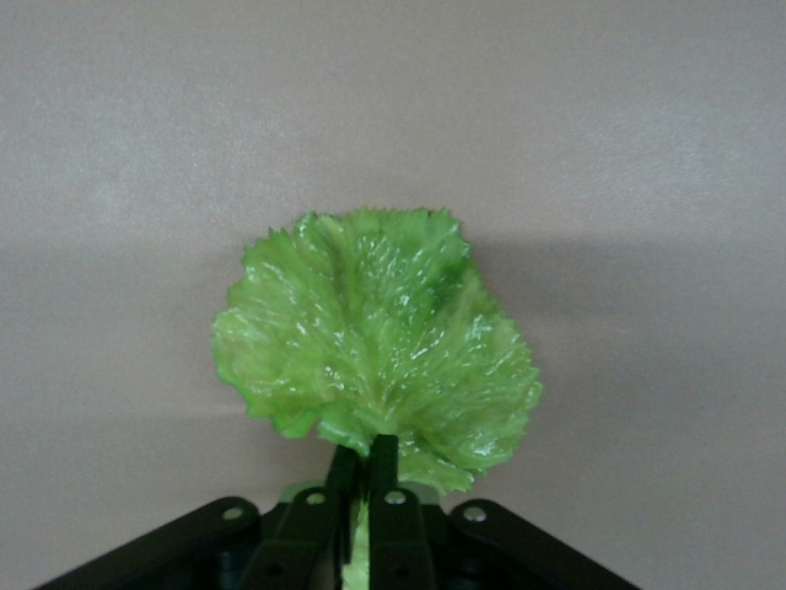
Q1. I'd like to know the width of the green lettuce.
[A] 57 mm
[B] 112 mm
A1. B

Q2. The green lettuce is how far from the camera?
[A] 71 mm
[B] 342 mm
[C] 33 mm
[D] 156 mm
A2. D

